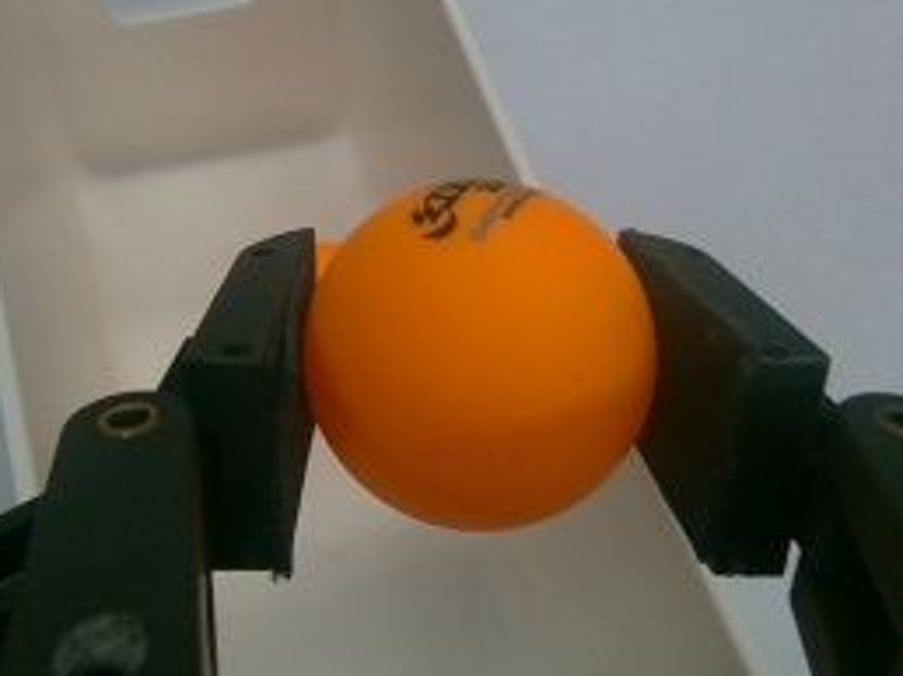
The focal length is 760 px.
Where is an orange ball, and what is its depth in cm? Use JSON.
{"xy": [488, 429], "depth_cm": 7.7}
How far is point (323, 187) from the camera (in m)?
0.241
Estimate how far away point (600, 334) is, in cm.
8.0
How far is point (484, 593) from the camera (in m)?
0.199
